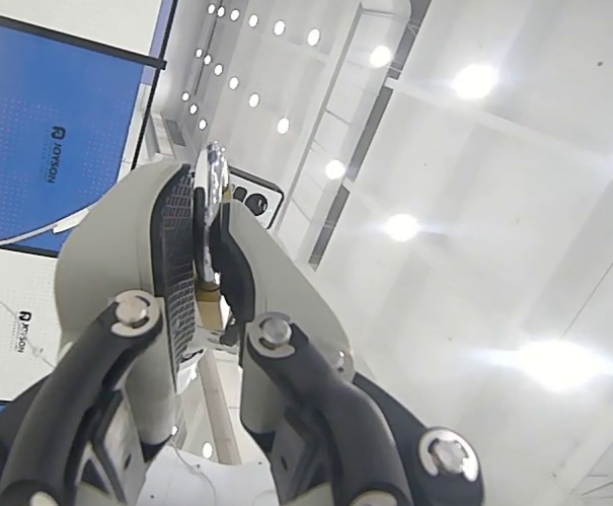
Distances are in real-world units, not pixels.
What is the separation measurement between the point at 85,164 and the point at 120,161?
23.6cm

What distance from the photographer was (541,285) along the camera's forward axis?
4.140 metres

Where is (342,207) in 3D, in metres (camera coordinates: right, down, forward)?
(0.423, -0.543, 5.878)

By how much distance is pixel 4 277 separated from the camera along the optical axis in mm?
3180

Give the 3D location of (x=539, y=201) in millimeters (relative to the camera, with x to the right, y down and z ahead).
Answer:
(1832, -418, 4168)

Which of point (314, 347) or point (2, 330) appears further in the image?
point (2, 330)

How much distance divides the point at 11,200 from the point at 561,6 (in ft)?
14.840

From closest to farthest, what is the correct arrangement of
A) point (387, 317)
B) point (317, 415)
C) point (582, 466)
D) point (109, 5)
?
1. point (317, 415)
2. point (109, 5)
3. point (582, 466)
4. point (387, 317)

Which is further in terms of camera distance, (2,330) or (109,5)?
(2,330)

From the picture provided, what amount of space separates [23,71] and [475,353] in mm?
4122

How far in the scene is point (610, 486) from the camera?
3.856 meters

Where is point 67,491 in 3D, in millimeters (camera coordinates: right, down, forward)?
(-32, 33, 63)

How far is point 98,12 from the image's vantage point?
8.033ft

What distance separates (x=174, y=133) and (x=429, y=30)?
3.915 metres

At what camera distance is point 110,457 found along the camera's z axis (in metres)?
0.081

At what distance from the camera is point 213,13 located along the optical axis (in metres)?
6.859

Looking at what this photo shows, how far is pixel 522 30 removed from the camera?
4.333 m

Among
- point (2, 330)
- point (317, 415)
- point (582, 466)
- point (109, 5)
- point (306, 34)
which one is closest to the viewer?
point (317, 415)

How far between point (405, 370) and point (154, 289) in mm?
5124

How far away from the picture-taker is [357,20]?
18.883 ft

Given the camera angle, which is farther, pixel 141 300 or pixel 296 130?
pixel 296 130

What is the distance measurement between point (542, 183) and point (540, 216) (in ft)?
0.874

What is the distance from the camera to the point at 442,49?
492.8 cm
